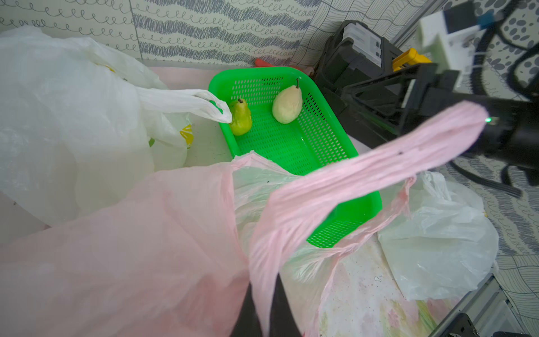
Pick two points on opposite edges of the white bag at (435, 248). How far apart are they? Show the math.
Physical size: about 25.2 cm
Endpoints: (402, 294), (476, 193)
Apparent size = sqrt((476 - 402)^2 + (294 - 193)^2) = 125 px
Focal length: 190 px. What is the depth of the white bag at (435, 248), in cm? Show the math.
Depth = focal length * physical size / apparent size = 190 * 25.2 / 125 = 38.3 cm
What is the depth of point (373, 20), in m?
0.570
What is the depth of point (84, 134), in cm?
18.0
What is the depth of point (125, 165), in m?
0.215
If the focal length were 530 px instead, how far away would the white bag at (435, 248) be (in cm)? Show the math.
Depth = focal length * physical size / apparent size = 530 * 25.2 / 125 = 106.8 cm
